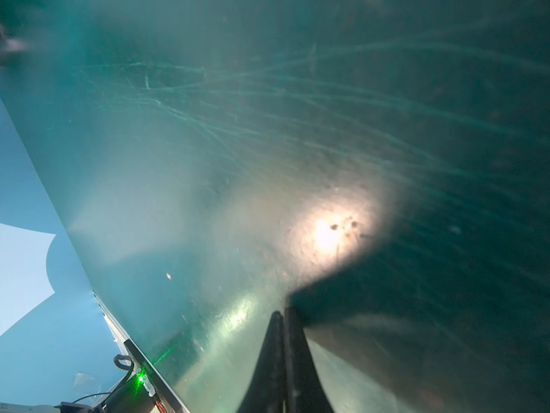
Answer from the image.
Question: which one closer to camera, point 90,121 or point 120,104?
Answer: Point 120,104

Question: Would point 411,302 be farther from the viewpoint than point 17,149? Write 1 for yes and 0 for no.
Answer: 0

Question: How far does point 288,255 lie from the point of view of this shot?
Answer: About 8.4cm

